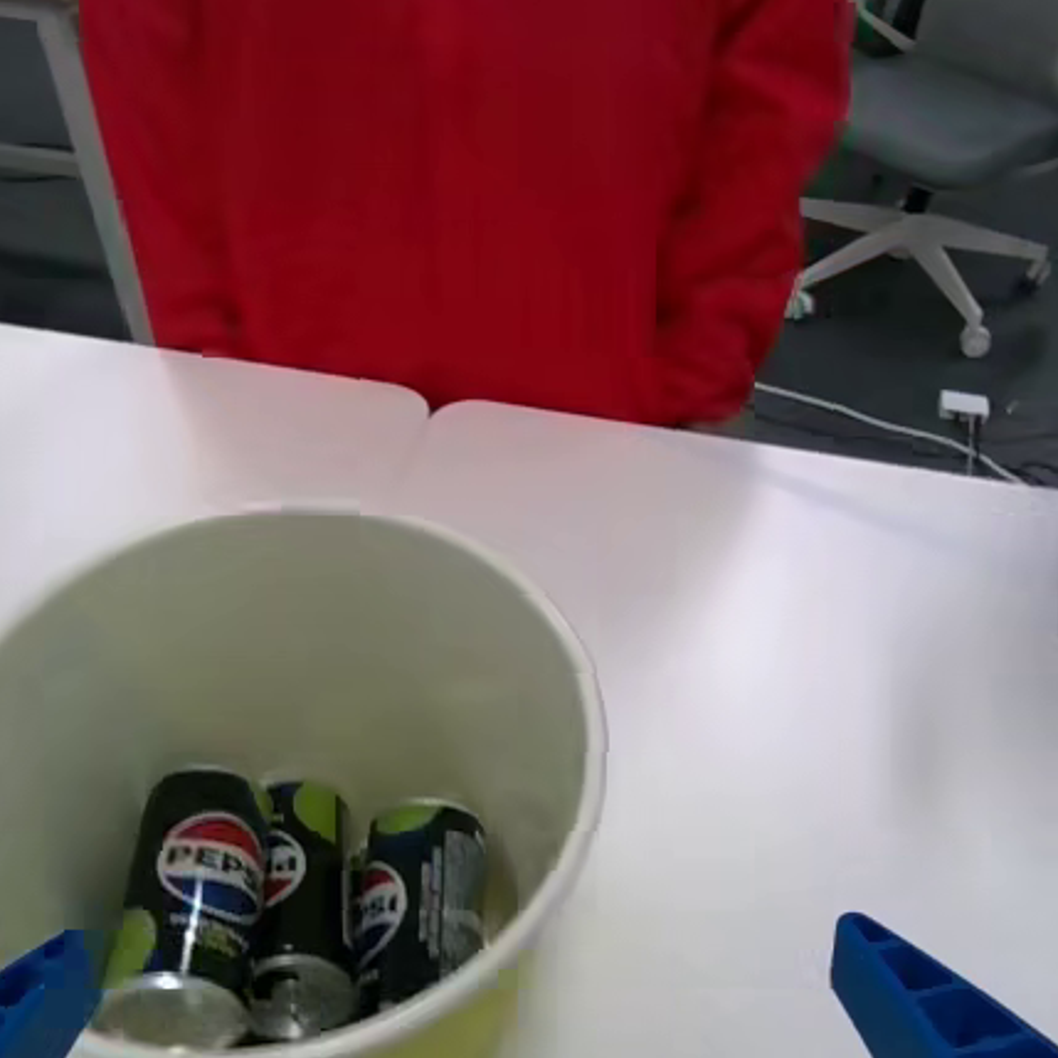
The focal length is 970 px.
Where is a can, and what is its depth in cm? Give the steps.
Position in the image: (418, 906)
Edge pixels: (356, 905), (482, 905)
Apparent span = 482 - 356 = 126 px
True span ≈ 4.9 cm
Distance from the camera = focal length × true span / apparent span = 970 × 4.9 / 126 = 37.7 cm
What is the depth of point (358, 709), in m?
0.425
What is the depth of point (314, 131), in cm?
67.0
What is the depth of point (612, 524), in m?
0.681
